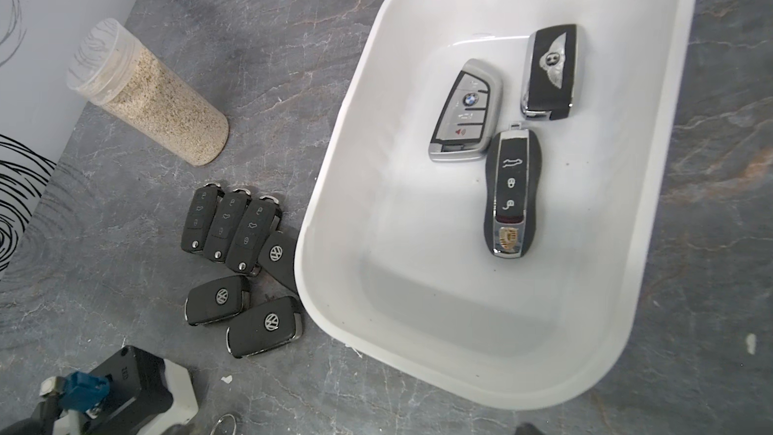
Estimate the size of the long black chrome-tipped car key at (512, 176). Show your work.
Physical size ≈ 7.9 cm
Edge pixels: (504, 257), (517, 128)
Size in pixels = √((517 - 504)² + (257 - 128)²) = 130 px
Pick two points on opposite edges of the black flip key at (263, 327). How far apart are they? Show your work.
Physical size ≈ 3.4 cm
Edge pixels: (255, 306), (271, 348)
Size in pixels = √((271 - 255)² + (348 - 306)²) = 45 px
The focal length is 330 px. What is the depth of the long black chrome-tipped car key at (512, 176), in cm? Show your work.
Distance = focal length × physical size / size in pixels = 330 × 7.9 / 130 = 20.1 cm
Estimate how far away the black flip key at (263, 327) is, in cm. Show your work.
Distance = focal length × physical size / size in pixels = 330 × 3.4 / 45 = 24.9 cm
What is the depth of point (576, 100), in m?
0.215
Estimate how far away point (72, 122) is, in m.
0.577
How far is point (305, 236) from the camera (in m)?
0.200
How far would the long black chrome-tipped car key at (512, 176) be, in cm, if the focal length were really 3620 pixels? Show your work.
Distance = focal length × physical size / size in pixels = 3620 × 7.9 / 130 = 220.0 cm
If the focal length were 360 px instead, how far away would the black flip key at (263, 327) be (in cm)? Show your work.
Distance = focal length × physical size / size in pixels = 360 × 3.4 / 45 = 27.2 cm
